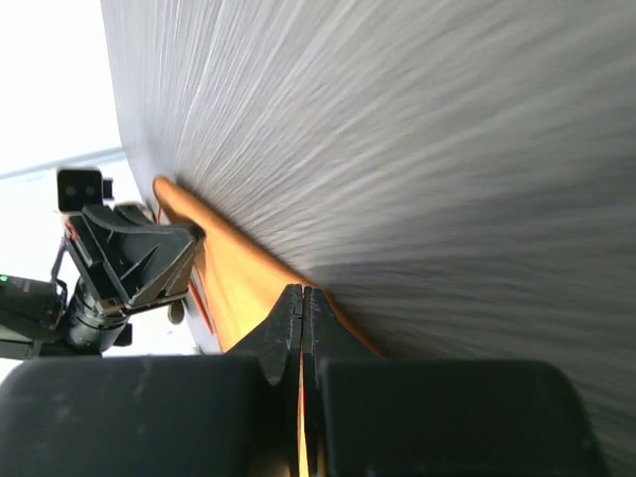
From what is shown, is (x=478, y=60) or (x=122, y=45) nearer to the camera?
(x=478, y=60)

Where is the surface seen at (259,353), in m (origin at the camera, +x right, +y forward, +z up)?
(-0.012, 0.084, -0.023)

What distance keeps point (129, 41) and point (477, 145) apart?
365 mm

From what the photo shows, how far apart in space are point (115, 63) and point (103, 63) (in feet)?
0.25

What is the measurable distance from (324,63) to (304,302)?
0.216 ft

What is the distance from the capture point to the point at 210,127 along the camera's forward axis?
0.21 metres

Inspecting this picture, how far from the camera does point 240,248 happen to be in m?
0.22

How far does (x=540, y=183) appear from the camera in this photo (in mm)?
62

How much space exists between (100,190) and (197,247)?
0.15 metres

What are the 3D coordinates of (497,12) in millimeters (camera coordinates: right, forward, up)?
(26, 59, 32)

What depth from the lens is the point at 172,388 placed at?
1.30 inches

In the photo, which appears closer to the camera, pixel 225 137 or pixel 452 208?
pixel 452 208

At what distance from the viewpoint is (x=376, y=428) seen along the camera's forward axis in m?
0.03

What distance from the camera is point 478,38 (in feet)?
0.21

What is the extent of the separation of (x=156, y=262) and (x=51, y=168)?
27.66 inches

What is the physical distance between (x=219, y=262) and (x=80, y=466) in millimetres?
248

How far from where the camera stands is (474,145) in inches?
2.77

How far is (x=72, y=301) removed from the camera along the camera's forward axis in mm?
378

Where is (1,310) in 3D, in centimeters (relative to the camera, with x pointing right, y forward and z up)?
(-27.0, 34.6, -6.1)

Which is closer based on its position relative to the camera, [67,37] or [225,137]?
[225,137]

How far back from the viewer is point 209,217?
265 millimetres

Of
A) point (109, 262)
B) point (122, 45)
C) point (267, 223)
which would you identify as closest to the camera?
point (267, 223)

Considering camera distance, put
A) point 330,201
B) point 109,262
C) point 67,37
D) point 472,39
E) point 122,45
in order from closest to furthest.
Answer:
point 472,39, point 330,201, point 109,262, point 122,45, point 67,37
